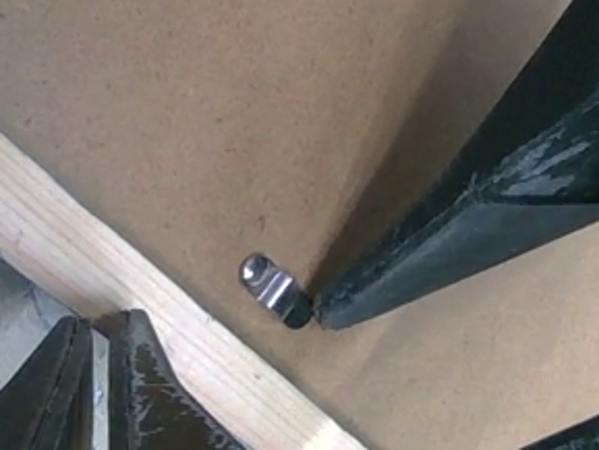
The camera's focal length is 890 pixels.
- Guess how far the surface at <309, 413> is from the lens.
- Roughly 192 mm.
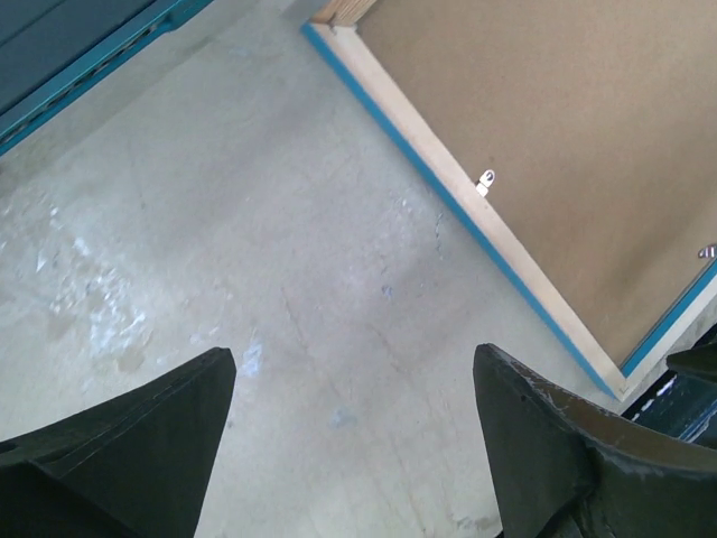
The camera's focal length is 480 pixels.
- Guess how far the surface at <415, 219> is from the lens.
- Roughly 283 mm.
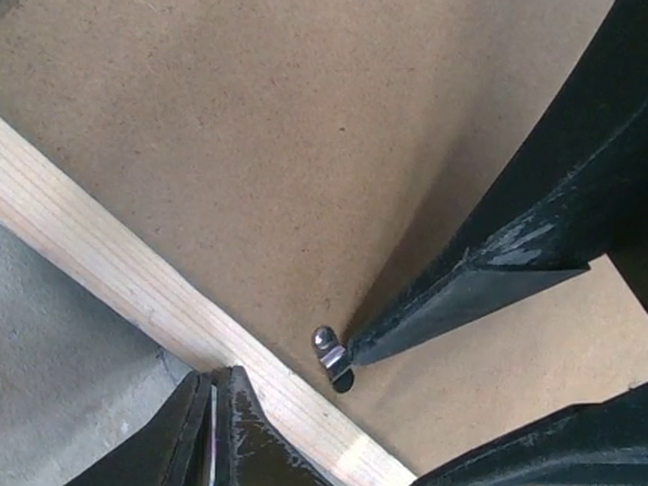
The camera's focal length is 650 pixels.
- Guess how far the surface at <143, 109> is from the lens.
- Roughly 134 mm.
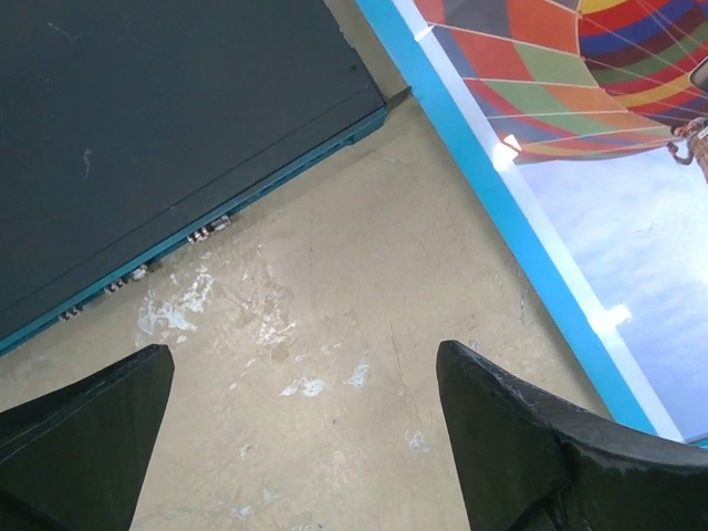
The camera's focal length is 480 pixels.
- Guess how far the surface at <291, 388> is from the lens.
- Roughly 357 mm.
